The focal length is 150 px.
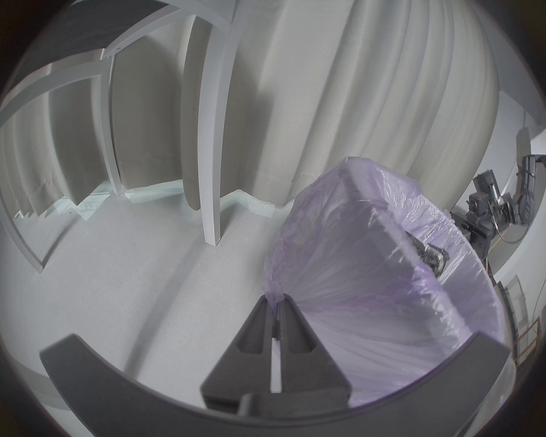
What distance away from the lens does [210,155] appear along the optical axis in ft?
0.570

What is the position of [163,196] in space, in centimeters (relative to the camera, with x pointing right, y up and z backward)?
(-32.3, 6.5, -37.6)

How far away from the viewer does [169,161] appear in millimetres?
344

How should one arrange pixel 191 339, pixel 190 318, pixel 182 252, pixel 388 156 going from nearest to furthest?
1. pixel 191 339
2. pixel 190 318
3. pixel 182 252
4. pixel 388 156

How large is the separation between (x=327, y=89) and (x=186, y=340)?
52.5 centimetres

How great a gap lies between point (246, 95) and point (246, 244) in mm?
326

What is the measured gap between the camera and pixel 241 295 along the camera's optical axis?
0.235 m

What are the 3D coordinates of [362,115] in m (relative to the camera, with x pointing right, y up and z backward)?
(0.217, 0.245, -0.273)

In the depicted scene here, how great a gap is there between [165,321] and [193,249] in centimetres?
14.5

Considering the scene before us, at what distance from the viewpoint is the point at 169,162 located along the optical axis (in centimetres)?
34.7

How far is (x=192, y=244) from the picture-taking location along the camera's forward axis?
28.7 centimetres

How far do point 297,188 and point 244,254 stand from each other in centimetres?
25.6

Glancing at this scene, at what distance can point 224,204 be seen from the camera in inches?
16.11

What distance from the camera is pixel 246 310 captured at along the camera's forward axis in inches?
8.61

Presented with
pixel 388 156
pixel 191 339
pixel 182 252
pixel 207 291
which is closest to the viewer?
pixel 191 339

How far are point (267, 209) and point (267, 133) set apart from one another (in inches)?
8.13

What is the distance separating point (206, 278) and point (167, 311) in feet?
0.289

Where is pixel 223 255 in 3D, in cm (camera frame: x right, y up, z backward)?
(-9.8, -7.5, -28.7)

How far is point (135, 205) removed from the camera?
0.323 m

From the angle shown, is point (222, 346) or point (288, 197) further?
point (288, 197)

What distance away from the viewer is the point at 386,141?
33.0 centimetres

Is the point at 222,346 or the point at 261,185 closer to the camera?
the point at 222,346

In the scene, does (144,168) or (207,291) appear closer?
(207,291)
